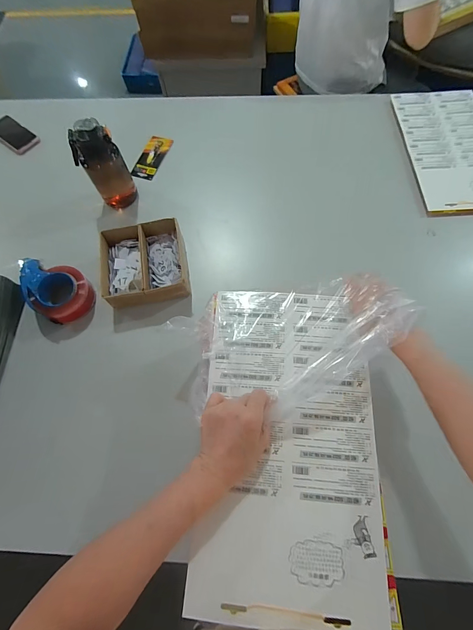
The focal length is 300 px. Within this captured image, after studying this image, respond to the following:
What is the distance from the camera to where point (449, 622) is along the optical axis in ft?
1.554

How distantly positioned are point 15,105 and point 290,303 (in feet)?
3.302

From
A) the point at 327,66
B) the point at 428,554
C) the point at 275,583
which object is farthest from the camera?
the point at 327,66

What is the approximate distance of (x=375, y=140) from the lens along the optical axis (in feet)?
2.743

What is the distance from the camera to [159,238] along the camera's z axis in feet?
2.335

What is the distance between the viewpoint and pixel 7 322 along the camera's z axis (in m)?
0.648

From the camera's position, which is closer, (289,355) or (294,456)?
(294,456)

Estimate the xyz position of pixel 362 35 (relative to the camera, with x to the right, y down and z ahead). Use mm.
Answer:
(356, -791, 850)

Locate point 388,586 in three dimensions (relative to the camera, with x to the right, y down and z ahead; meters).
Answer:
(0.177, 0.317, 0.350)

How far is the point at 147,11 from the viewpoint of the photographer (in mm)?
1072

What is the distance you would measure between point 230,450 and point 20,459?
1.777ft

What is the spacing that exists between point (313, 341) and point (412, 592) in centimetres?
47.3

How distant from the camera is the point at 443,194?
734 mm

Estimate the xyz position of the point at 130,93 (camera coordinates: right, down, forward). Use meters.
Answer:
(-0.692, -1.449, 1.963)

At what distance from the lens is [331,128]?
0.895m

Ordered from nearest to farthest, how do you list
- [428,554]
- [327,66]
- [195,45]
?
[428,554], [327,66], [195,45]

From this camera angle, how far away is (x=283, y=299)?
488 mm

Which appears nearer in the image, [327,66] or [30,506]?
[30,506]

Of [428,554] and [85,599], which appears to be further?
[428,554]

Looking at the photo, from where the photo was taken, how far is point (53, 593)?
0.974ft

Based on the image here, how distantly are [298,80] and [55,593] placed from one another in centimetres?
148.2

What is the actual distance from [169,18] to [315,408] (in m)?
1.438

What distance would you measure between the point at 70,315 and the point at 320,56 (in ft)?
3.457
